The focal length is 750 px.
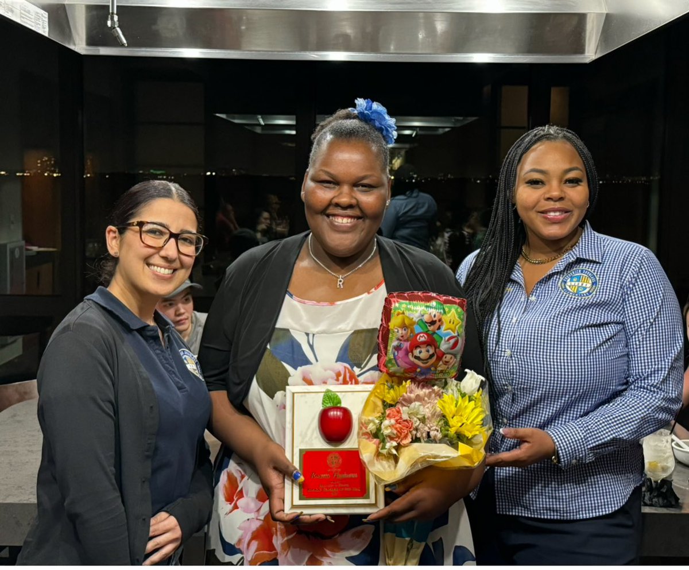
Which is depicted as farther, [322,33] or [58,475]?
[322,33]

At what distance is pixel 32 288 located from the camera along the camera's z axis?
5.57 meters

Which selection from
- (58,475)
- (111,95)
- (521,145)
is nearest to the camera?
(58,475)

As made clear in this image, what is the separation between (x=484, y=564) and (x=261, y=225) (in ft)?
12.3

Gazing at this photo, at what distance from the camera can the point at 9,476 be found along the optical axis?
95.3 inches

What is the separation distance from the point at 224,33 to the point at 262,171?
3634mm

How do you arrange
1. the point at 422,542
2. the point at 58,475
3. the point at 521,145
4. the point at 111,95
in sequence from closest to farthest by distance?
the point at 58,475
the point at 422,542
the point at 521,145
the point at 111,95

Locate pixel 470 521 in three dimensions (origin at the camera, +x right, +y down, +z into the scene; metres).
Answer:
(0.36, 0.67, 2.14)

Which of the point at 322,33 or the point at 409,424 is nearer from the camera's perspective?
the point at 409,424

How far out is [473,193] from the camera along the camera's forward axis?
219 inches

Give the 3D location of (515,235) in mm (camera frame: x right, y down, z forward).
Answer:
(496, -143, 2184)

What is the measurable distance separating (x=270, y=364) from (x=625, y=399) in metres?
0.89

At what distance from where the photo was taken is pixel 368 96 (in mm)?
5496

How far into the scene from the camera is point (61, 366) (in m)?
1.46

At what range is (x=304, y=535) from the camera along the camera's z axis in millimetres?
1847

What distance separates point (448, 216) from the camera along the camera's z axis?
5543mm

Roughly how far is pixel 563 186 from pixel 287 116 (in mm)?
3648

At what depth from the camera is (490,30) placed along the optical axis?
188 centimetres

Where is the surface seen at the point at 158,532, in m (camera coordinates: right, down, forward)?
(-0.40, 0.53, 1.61)

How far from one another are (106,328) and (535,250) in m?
1.19

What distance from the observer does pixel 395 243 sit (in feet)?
6.66

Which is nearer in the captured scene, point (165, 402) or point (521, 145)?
point (165, 402)

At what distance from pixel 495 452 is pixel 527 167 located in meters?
0.78
